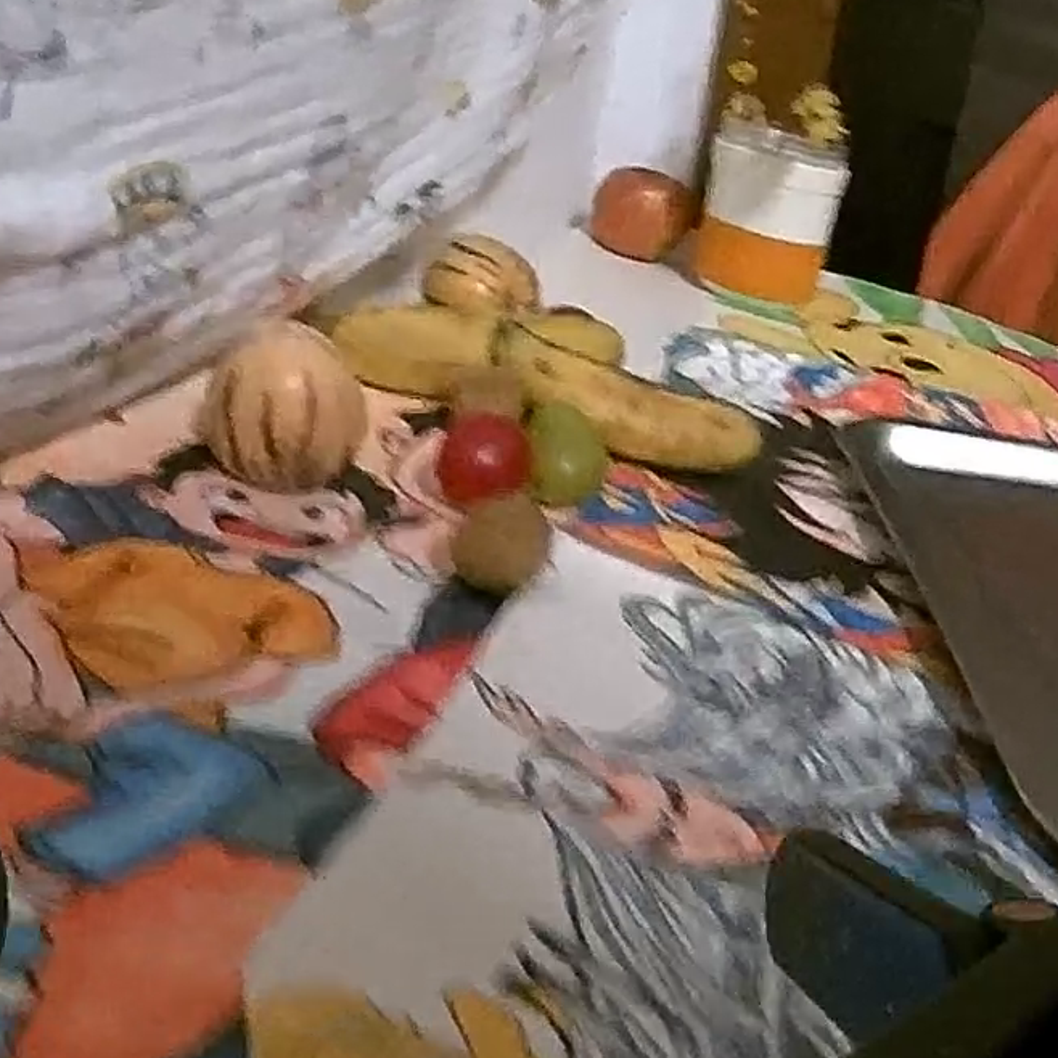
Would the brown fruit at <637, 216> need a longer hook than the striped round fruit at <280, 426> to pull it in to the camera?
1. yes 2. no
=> 1
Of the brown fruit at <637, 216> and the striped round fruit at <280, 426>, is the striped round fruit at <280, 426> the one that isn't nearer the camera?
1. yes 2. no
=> 2
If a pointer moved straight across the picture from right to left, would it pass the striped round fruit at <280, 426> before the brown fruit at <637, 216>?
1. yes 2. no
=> 2
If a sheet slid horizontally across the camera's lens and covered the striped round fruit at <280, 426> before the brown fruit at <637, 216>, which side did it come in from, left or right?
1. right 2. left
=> 2
